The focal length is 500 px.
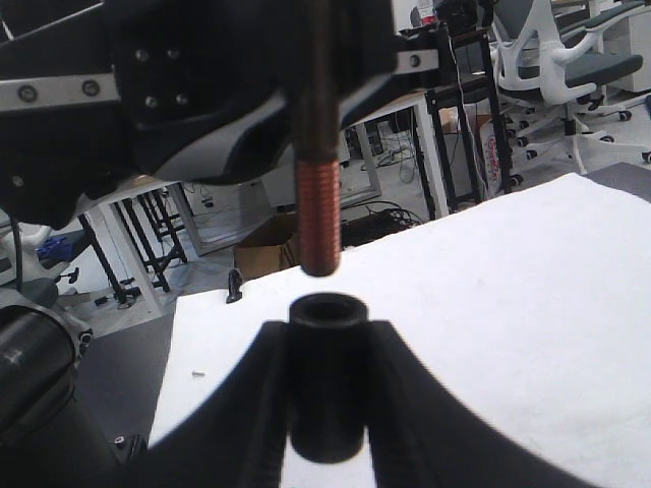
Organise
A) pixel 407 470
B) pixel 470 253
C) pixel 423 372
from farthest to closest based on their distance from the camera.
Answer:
1. pixel 470 253
2. pixel 423 372
3. pixel 407 470

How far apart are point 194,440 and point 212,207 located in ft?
11.287

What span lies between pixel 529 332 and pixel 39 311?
41.0 cm

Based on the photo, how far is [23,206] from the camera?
6.15 inches

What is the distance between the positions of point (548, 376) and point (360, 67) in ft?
1.251

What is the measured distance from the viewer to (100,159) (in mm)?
145

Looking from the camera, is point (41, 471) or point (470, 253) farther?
point (470, 253)

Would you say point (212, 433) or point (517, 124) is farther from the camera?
point (517, 124)

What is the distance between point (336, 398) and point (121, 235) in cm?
174.1

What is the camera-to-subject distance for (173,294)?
2375mm

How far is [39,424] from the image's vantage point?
1.174 feet

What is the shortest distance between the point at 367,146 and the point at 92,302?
168.6 centimetres

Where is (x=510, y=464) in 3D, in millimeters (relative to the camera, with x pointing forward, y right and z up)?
(65, 24, -31)

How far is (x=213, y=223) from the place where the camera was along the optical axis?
3.119 metres

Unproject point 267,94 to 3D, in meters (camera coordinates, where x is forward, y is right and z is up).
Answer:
(0.092, -0.011, 0.023)

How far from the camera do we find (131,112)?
13.3cm

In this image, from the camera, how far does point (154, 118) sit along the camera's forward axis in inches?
5.23

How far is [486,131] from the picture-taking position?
2.154 meters

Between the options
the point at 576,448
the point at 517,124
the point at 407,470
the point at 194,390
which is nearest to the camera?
the point at 407,470

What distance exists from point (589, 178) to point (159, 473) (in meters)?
0.754

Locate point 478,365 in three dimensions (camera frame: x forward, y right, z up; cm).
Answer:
(43.0, 13.1, -12.3)

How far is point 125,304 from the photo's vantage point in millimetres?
2454

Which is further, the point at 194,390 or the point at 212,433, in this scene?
the point at 194,390
